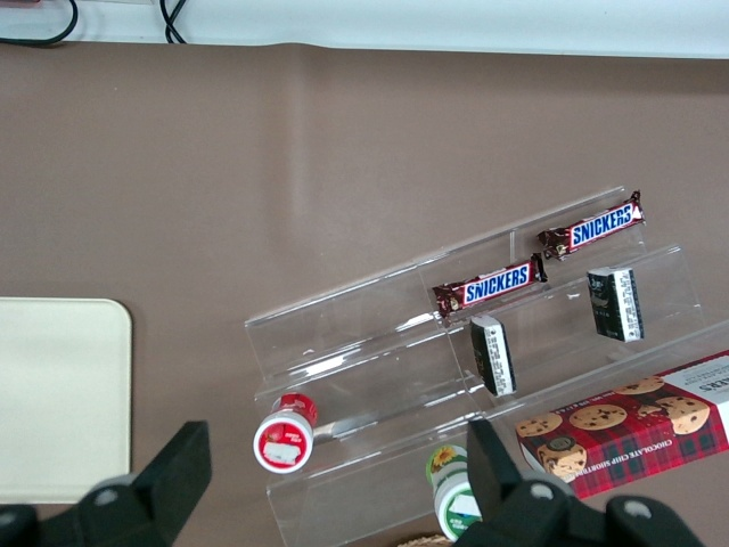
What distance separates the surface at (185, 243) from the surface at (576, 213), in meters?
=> About 0.509 m.
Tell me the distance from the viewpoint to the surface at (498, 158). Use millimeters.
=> Its depth is about 592 mm.
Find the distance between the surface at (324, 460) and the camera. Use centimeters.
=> Maybe 55.8 cm.
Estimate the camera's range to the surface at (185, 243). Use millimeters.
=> It's 577 mm away.
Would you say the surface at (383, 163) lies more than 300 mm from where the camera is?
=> yep
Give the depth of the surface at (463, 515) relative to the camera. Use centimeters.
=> The depth is 33.9 cm.
